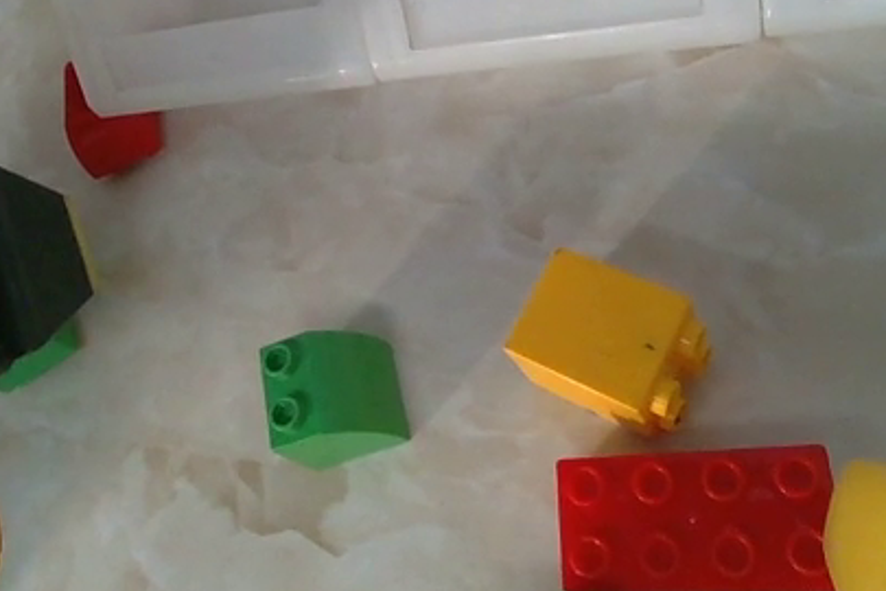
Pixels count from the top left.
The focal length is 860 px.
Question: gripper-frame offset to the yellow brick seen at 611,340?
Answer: Go 50 millimetres right, 57 millimetres down and 107 millimetres forward.

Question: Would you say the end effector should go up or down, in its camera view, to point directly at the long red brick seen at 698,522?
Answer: Go down.

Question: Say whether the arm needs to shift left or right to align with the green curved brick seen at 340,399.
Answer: Left.

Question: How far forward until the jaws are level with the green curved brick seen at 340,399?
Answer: Estimated 123 millimetres.

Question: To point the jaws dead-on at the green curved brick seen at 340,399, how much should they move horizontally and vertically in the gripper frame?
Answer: Shift 20 millimetres left and 88 millimetres down.

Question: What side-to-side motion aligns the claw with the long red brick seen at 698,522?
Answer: Estimate: 66 millimetres right.

